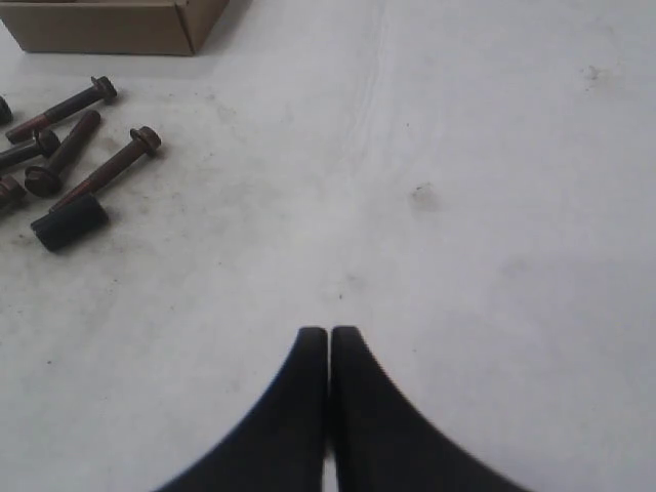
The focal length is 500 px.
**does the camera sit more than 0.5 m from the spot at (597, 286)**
No

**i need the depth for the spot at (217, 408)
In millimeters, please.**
212 mm

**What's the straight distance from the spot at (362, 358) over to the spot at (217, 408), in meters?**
0.135 m

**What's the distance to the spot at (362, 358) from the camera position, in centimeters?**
9.8 cm

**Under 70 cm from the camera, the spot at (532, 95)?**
Yes

